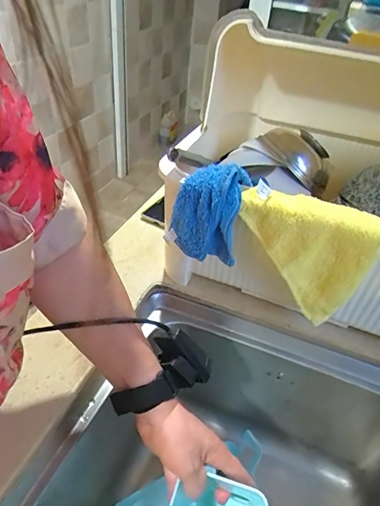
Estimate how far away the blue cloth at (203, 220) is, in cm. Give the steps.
Edge pixels: (220, 163), (197, 260)
True size ≈ 11.5 cm
Size in pixels = √((220 - 197)² + (260 - 163)²) = 100 px
Focal length ≈ 380 px
Distance = focal length · true size / size in pixels = 380 · 11.5 / 100 = 43.7 cm
